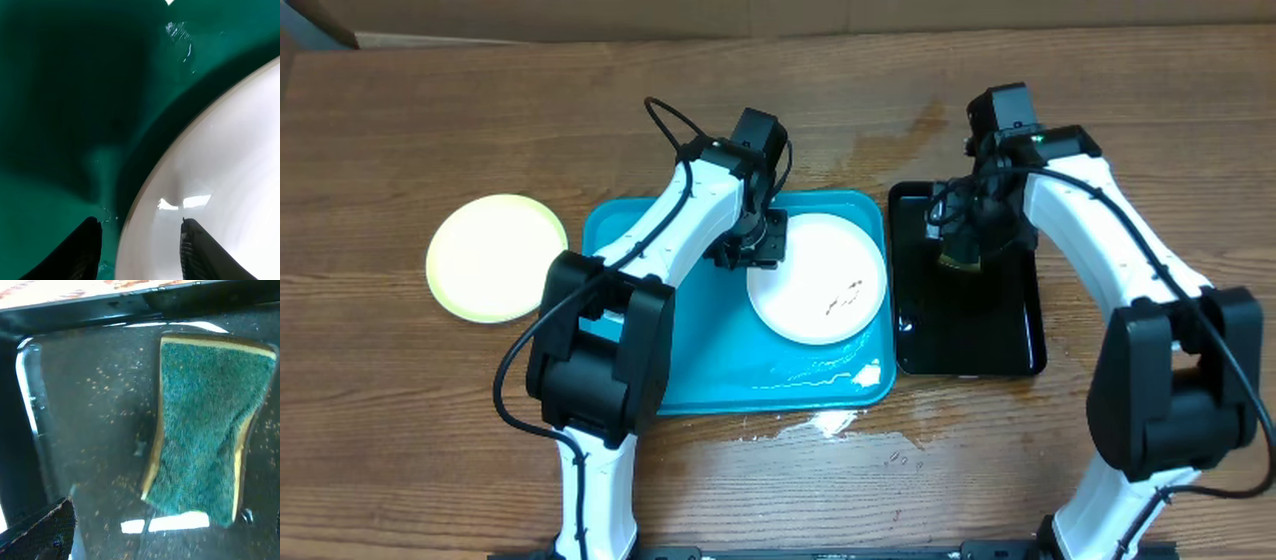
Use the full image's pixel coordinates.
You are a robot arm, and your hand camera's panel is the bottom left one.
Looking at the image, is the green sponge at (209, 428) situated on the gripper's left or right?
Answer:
right
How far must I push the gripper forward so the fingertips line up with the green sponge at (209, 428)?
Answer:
3.9 cm
